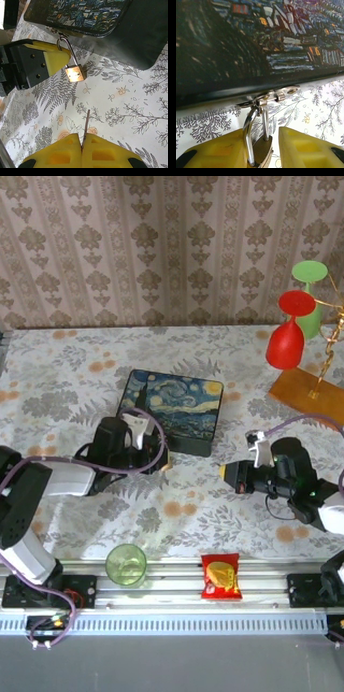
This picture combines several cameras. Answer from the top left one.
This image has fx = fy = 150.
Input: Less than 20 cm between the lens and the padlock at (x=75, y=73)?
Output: no
